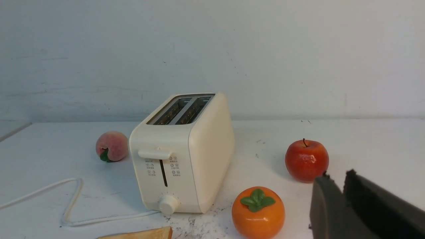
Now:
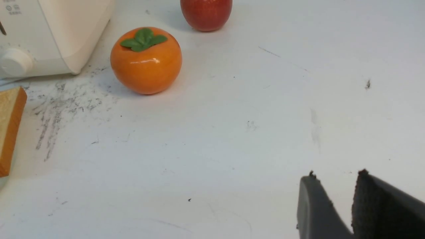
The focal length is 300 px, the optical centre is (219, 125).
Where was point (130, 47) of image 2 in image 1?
[248, 206]
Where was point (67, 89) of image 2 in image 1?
[196, 225]
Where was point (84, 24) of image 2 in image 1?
[214, 176]
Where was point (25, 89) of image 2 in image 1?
[168, 221]
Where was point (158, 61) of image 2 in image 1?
[267, 220]
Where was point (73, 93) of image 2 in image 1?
[200, 230]
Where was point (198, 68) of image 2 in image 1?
[298, 220]
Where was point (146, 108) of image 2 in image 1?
out of view
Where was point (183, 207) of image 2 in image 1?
out of view
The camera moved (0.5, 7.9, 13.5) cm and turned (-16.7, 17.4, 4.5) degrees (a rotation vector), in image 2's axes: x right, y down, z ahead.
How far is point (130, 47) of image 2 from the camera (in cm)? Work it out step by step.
In image 1: (248, 206)
Lens distortion: small
Corrected for the turn = (248, 206) rotated by (16.7, -17.4, -4.5) degrees = (159, 118)
Shift in y = 118 - 47 = 71 px
Pixels from centre = 118 - 125 = -7 px
Depth = (focal length * move down - pixels from centre * move ahead) / shift = (300 * 7.9 - (-7) * 13.5) / 71 = (2370 - (-94.5)) / 71 = 2464.5 / 71 = 34.7 cm
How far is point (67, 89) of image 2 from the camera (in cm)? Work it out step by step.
In image 1: (196, 225)
Lens distortion: small
Corrected for the turn = (196, 225) rotated by (16.7, -17.4, -4.5) degrees = (107, 142)
Shift in y = 142 - 89 = 53 px
Pixels from centre = 142 - 125 = 17 px
Depth = (focal length * move down - pixels from centre * move ahead) / shift = (300 * 7.9 - 17 * 13.5) / 53 = (2370 - 229.5) / 53 = 2140.5 / 53 = 40.4 cm
